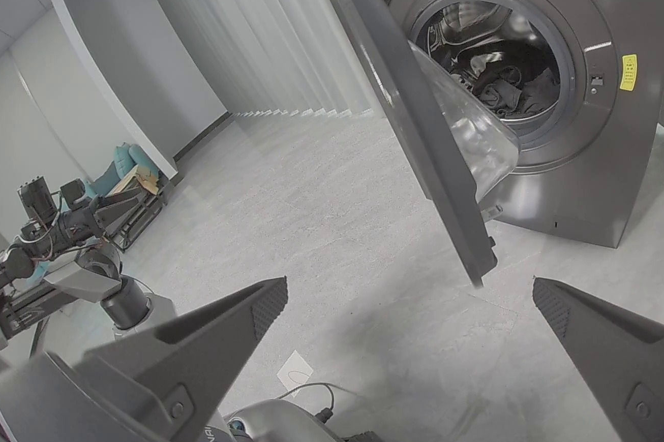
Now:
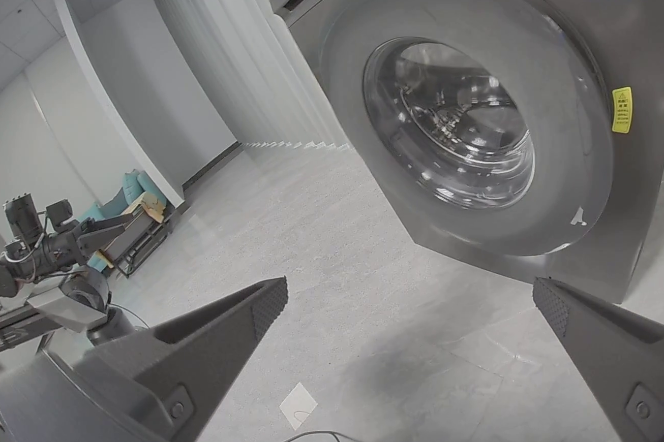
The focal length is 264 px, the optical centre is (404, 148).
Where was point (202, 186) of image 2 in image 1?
[193, 158]
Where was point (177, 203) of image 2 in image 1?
[170, 175]
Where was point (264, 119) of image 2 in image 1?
[259, 87]
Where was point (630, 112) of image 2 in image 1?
[635, 74]
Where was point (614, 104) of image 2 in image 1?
[623, 67]
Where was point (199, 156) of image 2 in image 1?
[190, 127]
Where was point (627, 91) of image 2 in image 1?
[633, 57]
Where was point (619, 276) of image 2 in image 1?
[616, 219]
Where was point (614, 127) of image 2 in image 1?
[621, 86]
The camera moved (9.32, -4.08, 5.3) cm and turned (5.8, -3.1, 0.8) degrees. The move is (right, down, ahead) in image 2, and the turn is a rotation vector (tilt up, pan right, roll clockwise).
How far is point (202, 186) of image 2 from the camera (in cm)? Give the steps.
Same point in image 1: (193, 158)
Lens distortion: too large to triangulate
Depth ≈ 273.4 cm
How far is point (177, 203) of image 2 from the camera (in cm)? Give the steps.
Same point in image 1: (170, 175)
Lens distortion: too large to triangulate
Depth ≈ 212.0 cm
